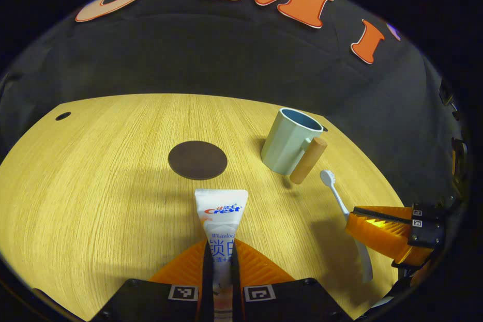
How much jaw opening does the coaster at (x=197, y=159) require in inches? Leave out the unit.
3.9
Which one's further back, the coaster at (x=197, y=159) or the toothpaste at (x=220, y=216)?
coaster
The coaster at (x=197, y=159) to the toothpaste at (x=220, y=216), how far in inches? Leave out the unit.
6.4
